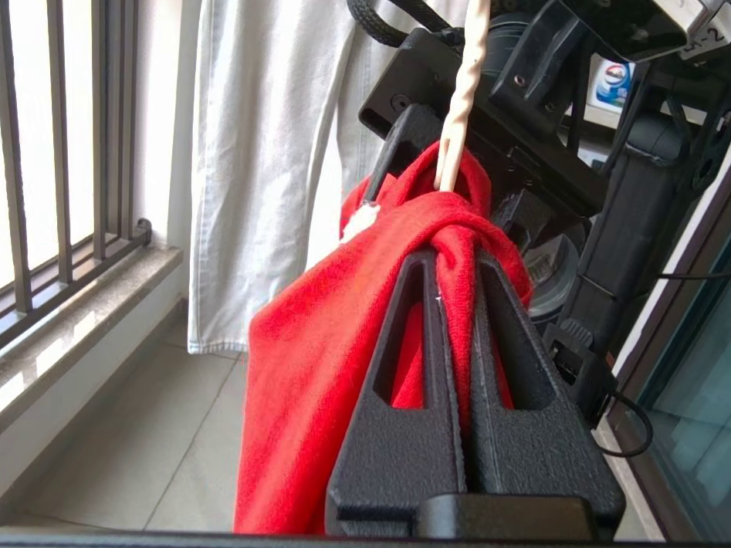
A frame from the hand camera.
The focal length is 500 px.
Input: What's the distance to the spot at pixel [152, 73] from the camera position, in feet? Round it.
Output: 4
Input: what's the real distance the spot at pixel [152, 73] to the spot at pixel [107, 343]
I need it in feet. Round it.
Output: 2
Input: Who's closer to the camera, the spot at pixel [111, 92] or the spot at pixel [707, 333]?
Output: spot at pixel [111, 92]
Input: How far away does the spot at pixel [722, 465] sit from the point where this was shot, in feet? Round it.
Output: 4
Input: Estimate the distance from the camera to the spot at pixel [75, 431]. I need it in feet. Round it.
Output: 4
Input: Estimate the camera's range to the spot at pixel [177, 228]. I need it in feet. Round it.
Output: 5
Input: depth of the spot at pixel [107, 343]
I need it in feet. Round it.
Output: 4
